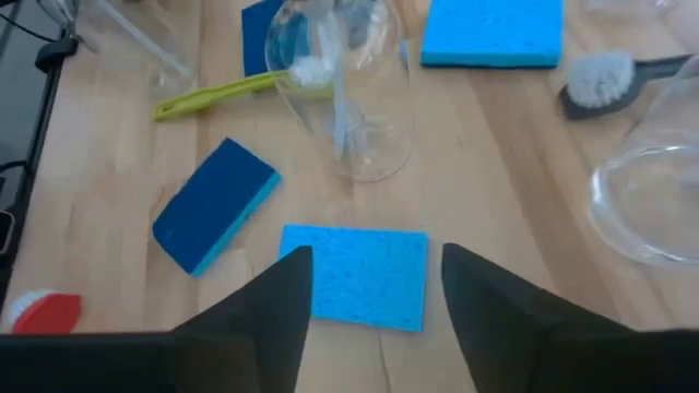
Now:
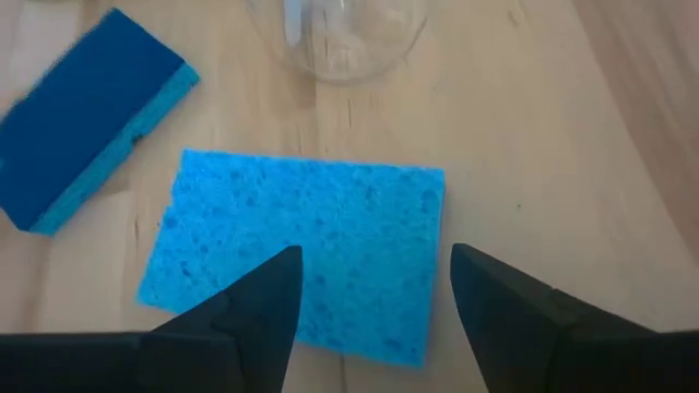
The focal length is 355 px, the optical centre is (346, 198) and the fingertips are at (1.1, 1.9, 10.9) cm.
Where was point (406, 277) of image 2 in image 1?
[410, 288]
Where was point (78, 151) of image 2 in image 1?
[216, 225]
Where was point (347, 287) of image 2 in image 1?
[380, 294]
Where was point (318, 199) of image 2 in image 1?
[361, 249]
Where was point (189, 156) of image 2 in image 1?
[287, 228]
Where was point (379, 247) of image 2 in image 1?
[395, 273]
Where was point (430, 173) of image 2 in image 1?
[419, 234]
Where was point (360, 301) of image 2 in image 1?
[387, 301]
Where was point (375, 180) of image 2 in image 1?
[390, 239]
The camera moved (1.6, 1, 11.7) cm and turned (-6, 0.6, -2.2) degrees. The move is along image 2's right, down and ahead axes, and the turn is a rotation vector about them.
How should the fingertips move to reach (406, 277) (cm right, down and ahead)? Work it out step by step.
Same point in image 1: (410, 288)
Lens distortion: small
Without the rotation = (410, 288) rotated by (6, -0.6, 2.2) degrees = (402, 251)
Shift in y = 251 − 277 = -26 px
Pixels from centre = 251 − 198 = 53 px
Depth = (focal length × move down − pixels from centre × move ahead) ÷ shift = (355 × 1 − 53 × 11.7) ÷ (-26) = (355 − 620.1) ÷ (-26) = -265.1 ÷ (-26) = 10.2 cm
Right of the camera = (x − centre x) × depth ÷ focal length = (406 − 346) × 10.2 ÷ 355 = 1.7 cm
Down from the camera = (y − centre y) × depth ÷ focal length = (277 − 198) × 10.2 ÷ 355 = 2.3 cm
From the fingertips = (right, down, depth) − fingertips = (1.7, 2.3, 10.2) − (1.1, 1.9, 10.9) = (0.6, 0.4, -0.7) cm
Between the fingers? yes
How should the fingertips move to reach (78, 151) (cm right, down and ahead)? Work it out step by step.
Same point in image 1: (216, 225)
Lens distortion: small
Without the rotation = (216, 225) rotated by (6, -0.6, 2.2) degrees = (212, 183)
Shift in x = 212 − 78 = 134 px
Pixels from centre = 212 − 346 = -134 px
Depth = (focal length × move right − pixels from centre × move ahead) ÷ shift = (355 × 1.6 − (-134) × 11.7) ÷ 134 = (568 − (-1567.8)) ÷ 134 = 2135.8 ÷ 134 = 15.9 cm
Right of the camera ≈ -12.2 cm
Down from the camera ≈ -2.2 cm
From the fingertips = (right, down, depth) − fingertips = (-12.2, -2.2, 15.9) − (1.1, 1.9, 10.9) = (-13.3, -4.1, 5.0) cm
Between the fingers? no
